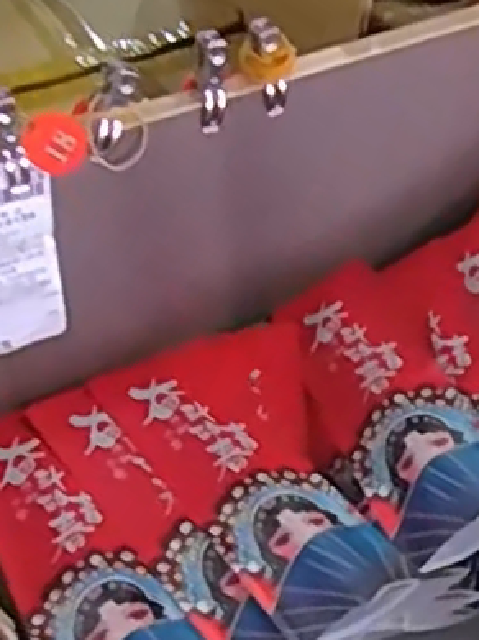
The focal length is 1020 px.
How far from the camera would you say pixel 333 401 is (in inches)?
25.51

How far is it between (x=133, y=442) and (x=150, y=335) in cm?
9.2

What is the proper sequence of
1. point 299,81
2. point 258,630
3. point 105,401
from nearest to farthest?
point 258,630, point 299,81, point 105,401

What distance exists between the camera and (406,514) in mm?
549

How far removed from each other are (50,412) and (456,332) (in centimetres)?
27.5

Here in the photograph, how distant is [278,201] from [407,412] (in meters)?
0.168

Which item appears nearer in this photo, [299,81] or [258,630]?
[258,630]

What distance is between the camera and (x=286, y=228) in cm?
68.2

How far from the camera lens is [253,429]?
644 millimetres

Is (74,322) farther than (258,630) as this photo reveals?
Yes

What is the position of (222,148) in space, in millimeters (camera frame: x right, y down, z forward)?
(-10, -105, 623)

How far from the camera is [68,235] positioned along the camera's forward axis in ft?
2.011

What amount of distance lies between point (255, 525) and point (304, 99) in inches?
10.26

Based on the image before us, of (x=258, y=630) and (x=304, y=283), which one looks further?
(x=304, y=283)

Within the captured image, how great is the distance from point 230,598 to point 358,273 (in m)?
0.286

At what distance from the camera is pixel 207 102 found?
0.601 meters

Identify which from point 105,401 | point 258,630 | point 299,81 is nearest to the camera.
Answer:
point 258,630

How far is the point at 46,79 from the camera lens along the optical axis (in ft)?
2.631

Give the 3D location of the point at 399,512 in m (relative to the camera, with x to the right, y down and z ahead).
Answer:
(0.088, 0.106, 0.554)

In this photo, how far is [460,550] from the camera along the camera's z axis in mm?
517

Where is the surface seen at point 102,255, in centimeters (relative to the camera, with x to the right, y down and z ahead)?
(-8.4, -4.0, 63.3)

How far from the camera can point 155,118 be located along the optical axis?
591 millimetres

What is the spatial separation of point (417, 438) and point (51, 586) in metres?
0.216
